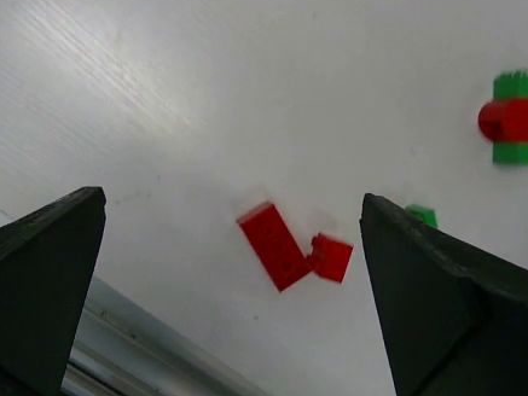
From the camera's view, which of right or left makes the statement 'the green brick at x=508, y=152 lies to the ___ of the red lego brick at x=266, y=231' untrue?
left

Which of the green brick at x=508, y=152 or the red lego brick at x=266, y=231 could be slid left, as the camera sees it, without getting any closer to the other?
the red lego brick

